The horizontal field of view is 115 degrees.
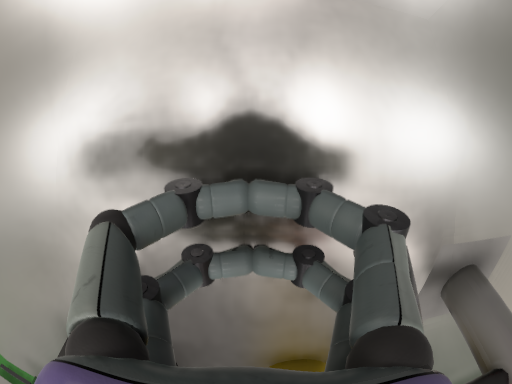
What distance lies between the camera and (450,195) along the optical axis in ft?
0.421

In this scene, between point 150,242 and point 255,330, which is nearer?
point 150,242

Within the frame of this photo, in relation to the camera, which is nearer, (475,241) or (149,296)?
(149,296)

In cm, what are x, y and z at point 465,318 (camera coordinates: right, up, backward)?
(16.1, -9.7, -13.1)

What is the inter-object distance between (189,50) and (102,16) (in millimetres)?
53

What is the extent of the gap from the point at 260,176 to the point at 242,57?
0.189 feet

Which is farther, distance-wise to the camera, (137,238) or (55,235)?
(55,235)

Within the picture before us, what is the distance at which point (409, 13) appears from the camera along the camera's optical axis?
0.085 meters

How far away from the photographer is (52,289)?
0.603 feet

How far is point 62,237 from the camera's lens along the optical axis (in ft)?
0.494

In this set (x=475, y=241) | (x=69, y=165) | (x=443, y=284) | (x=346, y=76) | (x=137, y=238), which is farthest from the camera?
(x=443, y=284)

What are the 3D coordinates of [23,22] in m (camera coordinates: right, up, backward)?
(-0.140, 0.102, -0.082)

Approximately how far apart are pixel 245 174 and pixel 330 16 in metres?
0.086

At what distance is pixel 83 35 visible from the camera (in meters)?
0.092

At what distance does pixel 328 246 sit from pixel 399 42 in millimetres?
119

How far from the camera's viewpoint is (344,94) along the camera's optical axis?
10.7 cm

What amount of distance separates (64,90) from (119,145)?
48 millimetres

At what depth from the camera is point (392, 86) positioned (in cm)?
10.3

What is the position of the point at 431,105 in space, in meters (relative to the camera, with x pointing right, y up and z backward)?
(0.091, 0.045, -0.105)

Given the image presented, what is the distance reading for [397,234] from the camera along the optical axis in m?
0.071

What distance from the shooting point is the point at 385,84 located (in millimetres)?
103

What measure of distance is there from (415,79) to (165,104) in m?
0.123

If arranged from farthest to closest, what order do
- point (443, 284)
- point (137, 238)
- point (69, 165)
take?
point (443, 284)
point (69, 165)
point (137, 238)
